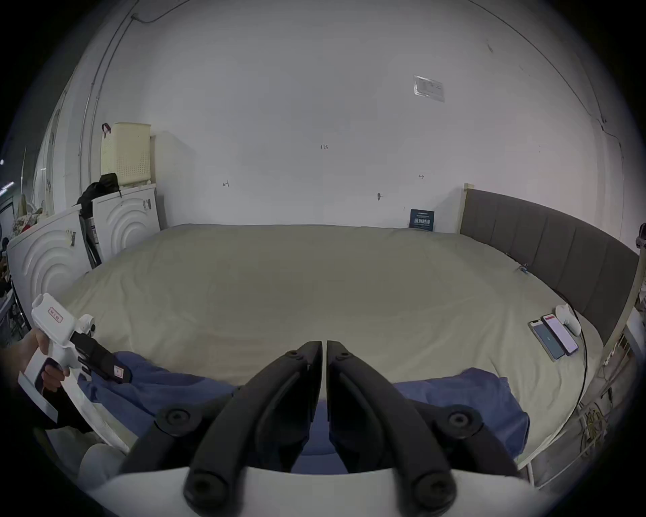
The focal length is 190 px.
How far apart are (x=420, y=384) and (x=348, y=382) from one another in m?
0.245

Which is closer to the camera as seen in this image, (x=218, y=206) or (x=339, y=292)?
(x=339, y=292)

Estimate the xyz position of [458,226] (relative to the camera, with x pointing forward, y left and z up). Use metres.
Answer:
(1.070, -0.910, 0.222)

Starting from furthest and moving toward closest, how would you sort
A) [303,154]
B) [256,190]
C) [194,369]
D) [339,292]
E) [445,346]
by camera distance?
[256,190] > [303,154] > [339,292] > [445,346] > [194,369]

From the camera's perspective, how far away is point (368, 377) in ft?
0.220

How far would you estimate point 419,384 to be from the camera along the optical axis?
0.726 ft

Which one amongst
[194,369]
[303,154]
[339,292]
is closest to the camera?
[194,369]

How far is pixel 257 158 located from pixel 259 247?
652 millimetres

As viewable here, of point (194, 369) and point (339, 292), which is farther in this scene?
point (339, 292)

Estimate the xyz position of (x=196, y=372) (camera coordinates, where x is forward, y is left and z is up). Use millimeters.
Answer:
(220, 195, -176)

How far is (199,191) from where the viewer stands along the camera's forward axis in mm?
1096

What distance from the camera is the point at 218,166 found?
1.032m

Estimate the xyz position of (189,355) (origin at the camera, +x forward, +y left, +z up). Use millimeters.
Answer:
(246, 226, -164)

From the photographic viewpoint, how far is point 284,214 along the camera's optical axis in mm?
1146

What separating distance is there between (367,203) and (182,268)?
1006mm

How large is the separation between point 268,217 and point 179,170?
0.806 m

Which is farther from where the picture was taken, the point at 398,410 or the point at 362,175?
the point at 362,175

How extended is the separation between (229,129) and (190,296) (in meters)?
1.087

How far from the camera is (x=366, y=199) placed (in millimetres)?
1092

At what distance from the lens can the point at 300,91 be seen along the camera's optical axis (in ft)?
2.760

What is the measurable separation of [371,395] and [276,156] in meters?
1.197

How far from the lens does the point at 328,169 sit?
3.394ft

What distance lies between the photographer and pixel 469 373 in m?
0.215
